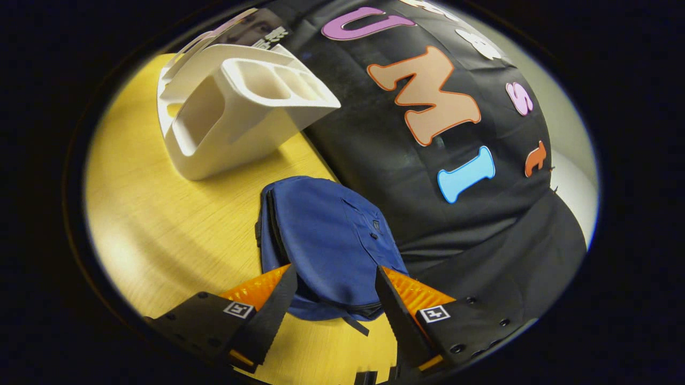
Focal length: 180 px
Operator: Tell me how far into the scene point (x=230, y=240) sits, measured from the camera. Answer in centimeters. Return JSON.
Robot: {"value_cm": 18.2}
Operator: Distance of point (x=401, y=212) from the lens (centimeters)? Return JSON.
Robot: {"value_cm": 68.0}
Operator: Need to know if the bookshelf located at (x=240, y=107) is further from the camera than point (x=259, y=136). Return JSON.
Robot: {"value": false}
